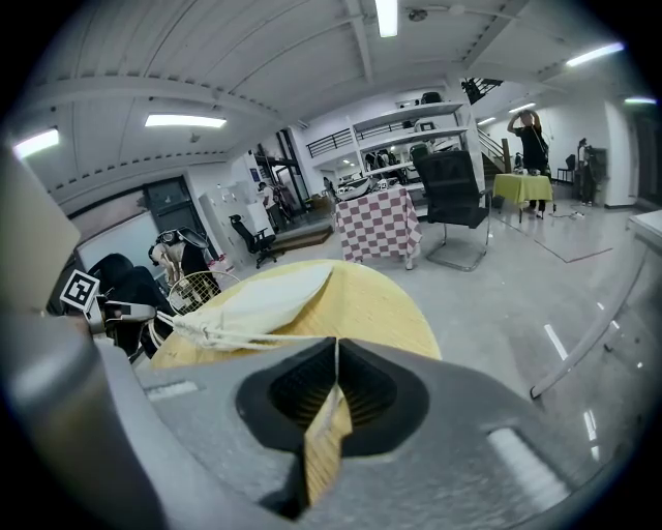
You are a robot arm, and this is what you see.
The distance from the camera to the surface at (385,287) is 10 inches.
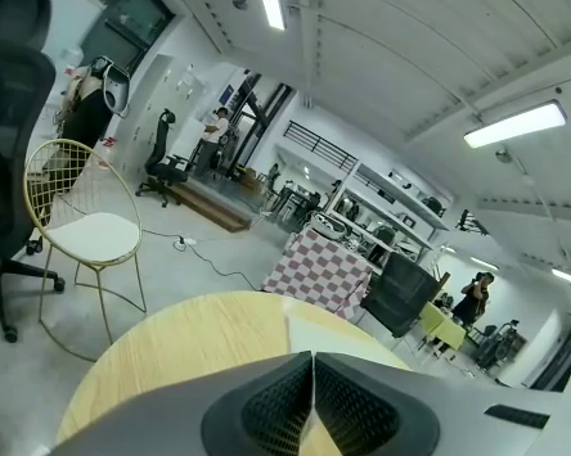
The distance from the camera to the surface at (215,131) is 145 inches.
